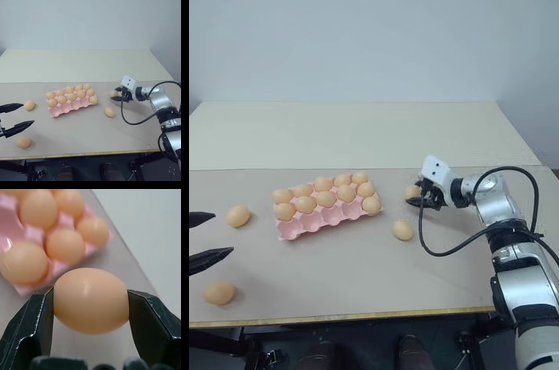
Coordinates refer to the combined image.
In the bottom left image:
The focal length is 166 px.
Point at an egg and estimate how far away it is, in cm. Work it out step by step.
Location: (91, 299)
Opposite edges: (53, 301), (128, 301)
Apparent size = 128 - 53 = 75 px
Actual size: about 4.3 cm
Distance from the camera = focal length * actual size / apparent size = 166 * 4.3 / 75 = 9.5 cm
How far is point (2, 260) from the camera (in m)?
0.135
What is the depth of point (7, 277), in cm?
13.9
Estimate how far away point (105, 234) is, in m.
0.192
